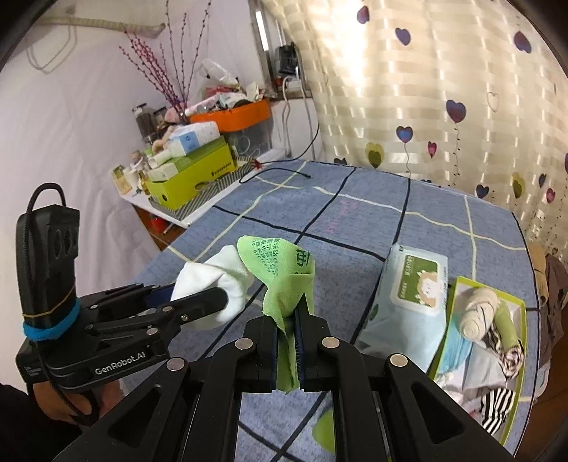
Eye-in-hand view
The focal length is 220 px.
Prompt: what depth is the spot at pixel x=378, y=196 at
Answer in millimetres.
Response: 473mm.

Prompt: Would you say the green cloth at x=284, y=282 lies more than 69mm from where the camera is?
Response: Yes.

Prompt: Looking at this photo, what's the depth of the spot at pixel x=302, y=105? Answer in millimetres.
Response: 678mm.

